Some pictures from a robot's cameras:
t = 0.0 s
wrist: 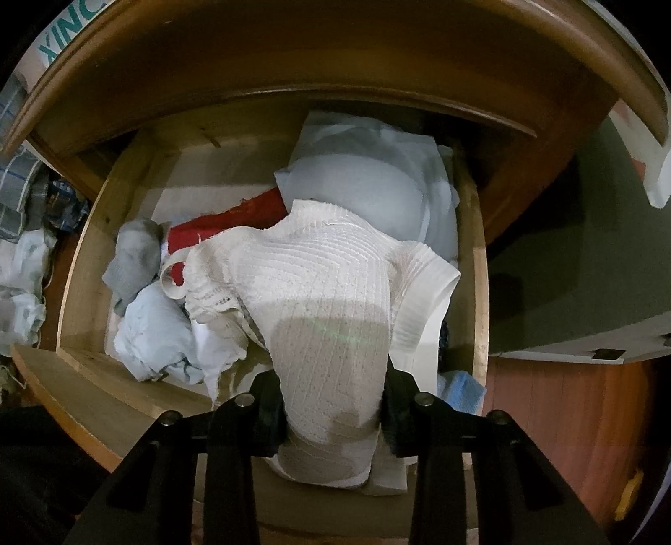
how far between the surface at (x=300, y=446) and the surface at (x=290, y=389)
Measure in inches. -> The straight-line distance between the surface at (x=300, y=446) and the surface at (x=290, y=389) is 0.9 in.
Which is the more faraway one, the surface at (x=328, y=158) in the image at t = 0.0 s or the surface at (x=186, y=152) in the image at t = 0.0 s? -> Of the surface at (x=328, y=158) in the image at t = 0.0 s and the surface at (x=186, y=152) in the image at t = 0.0 s, the more remote from the camera is the surface at (x=186, y=152) in the image at t = 0.0 s.
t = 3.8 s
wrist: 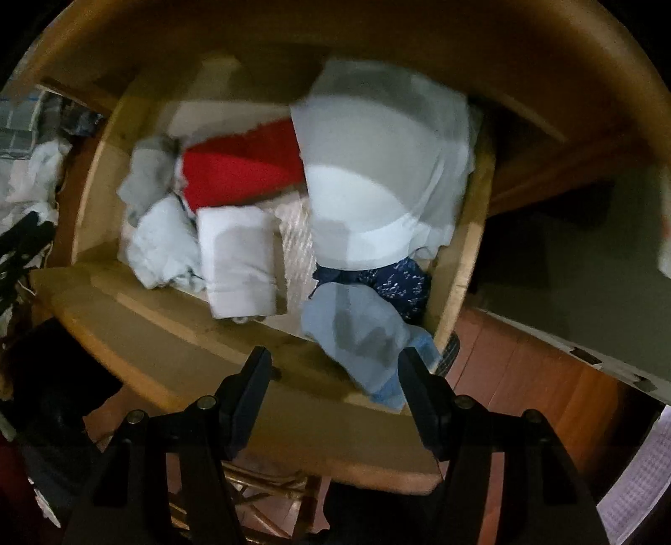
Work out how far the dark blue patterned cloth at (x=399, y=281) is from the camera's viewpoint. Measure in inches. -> The dark blue patterned cloth at (x=399, y=281) appears at a camera distance of 7.0 in.
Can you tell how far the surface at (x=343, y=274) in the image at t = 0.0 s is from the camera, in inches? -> The camera sees the surface at (x=343, y=274) in the image at t = 0.0 s at a depth of 3.6 in.
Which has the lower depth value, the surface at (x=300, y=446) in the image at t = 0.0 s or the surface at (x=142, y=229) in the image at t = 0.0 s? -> Of the surface at (x=300, y=446) in the image at t = 0.0 s and the surface at (x=142, y=229) in the image at t = 0.0 s, the camera is closer to the surface at (x=300, y=446) in the image at t = 0.0 s.
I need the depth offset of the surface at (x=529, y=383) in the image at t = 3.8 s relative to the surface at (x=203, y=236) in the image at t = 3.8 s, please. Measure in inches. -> The distance from the camera to the surface at (x=529, y=383) in the image at t = 3.8 s exceeds that to the surface at (x=203, y=236) in the image at t = 3.8 s by 11.3 in.
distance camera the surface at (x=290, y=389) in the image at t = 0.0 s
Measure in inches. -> Looking through the camera, the surface at (x=290, y=389) in the image at t = 0.0 s is about 3.3 in away.
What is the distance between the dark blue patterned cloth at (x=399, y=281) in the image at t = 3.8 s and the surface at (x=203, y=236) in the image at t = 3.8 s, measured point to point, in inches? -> The vector from the dark blue patterned cloth at (x=399, y=281) in the image at t = 3.8 s to the surface at (x=203, y=236) in the image at t = 3.8 s has a length of 5.8 in.
